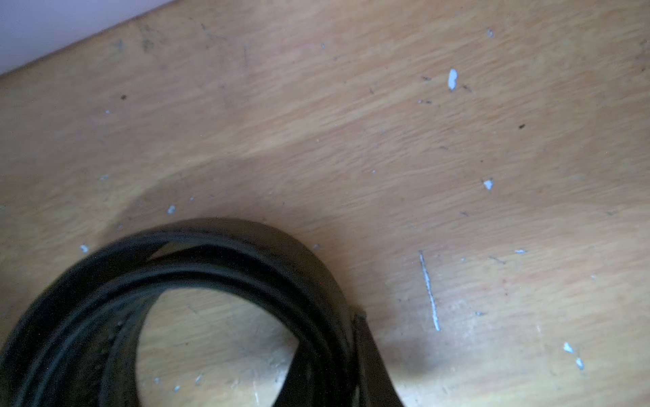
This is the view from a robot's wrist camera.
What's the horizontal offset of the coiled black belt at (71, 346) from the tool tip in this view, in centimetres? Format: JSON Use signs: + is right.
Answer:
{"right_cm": -9.4}
